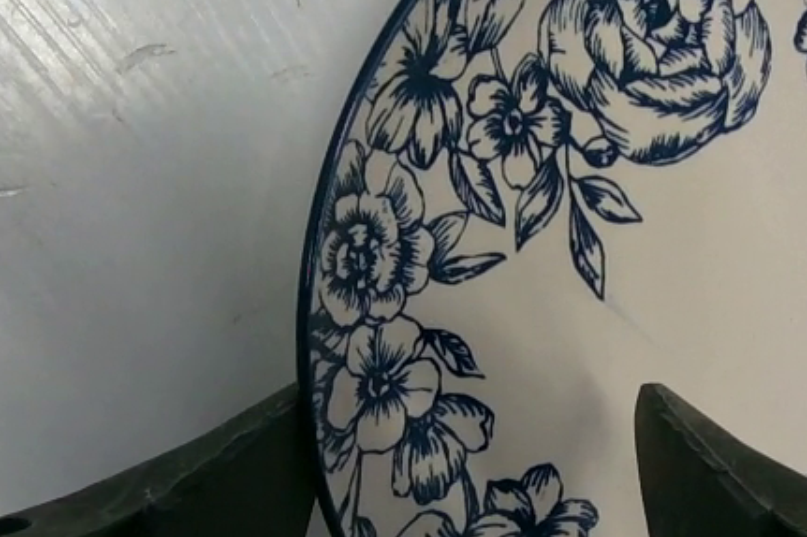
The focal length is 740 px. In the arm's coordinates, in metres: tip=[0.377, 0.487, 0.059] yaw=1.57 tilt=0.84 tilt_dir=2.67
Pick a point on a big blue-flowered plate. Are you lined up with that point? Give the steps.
Big blue-flowered plate: at (671, 133)
Where the gripper would land, going straight down: (456, 386)
Error right in the image ~ 0.055 m
Error up in the image ~ 0.056 m
Image right, in the arm's axes = (cos(yaw), sin(yaw)) = (cos(1.57), sin(1.57)) = (0.001, 1.000)
Image up, in the arm's axes = (-sin(yaw), cos(yaw)) = (-1.000, 0.001)
Move = error right * image right + error up * image up = 0.055 * (0.001, 1.000) + 0.056 * (-1.000, 0.001) = (-0.056, 0.055) m
New position = tip + move = (0.377, 0.487) + (-0.056, 0.055) = (0.321, 0.542) m
Length of the move = sqrt((-0.056)**2 + 0.055**2) = 0.078 m
Lined up (within 0.02 m)? 0.078 >= 0.02, so no
